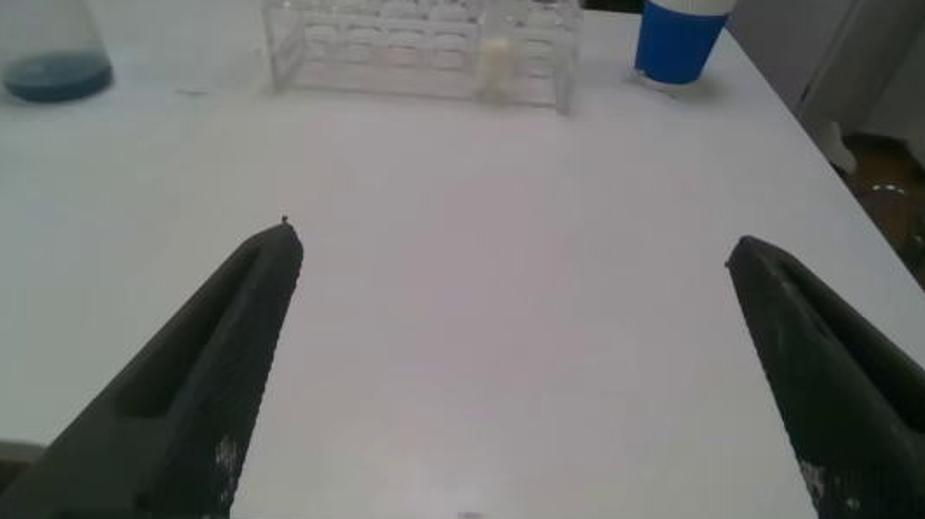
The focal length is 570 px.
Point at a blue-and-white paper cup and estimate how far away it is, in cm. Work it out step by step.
Position in the image: (687, 9)
Edge pixels: (643, 14), (719, 34)
Span in pixels = √((719 − 643)² + (34 − 14)²) = 79 px
True span ≈ 6.3 cm
Distance = focal length × true span ÷ span in pixels = 570 × 6.3 ÷ 79 = 45.5 cm
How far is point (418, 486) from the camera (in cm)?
22.9
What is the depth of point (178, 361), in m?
0.082
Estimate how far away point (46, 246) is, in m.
0.314
